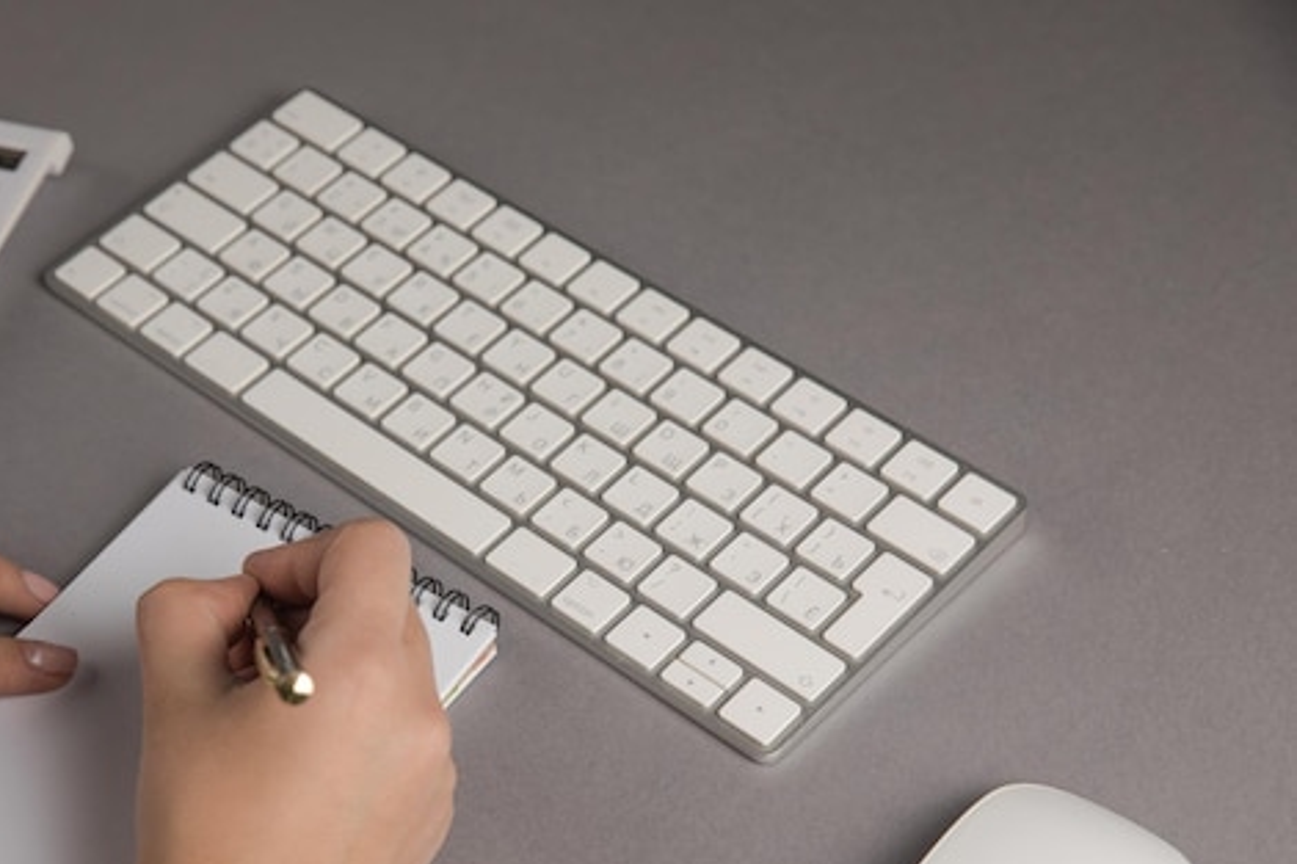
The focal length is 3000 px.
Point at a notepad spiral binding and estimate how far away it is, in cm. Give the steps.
Location: (310, 525)
Opposite edges: (189, 470), (498, 627)
Size in pixels = sqrt((498 - 189)**2 + (627 - 470)**2) = 347 px
True size ~ 9.0 cm
Depth = focal length * true size / size in pixels = 3000 * 9.0 / 347 = 77.8 cm
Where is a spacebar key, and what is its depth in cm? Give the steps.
Location: (376, 459)
Opposite edges: (255, 385), (498, 536)
Size in pixels = sqrt((498 - 255)**2 + (536 - 385)**2) = 286 px
True size ~ 7.6 cm
Depth = focal length * true size / size in pixels = 3000 * 7.6 / 286 = 79.7 cm
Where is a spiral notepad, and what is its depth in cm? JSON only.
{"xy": [70, 757], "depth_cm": 73.4}
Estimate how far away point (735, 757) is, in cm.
73.6
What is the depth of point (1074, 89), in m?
0.890
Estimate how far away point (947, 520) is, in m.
0.770
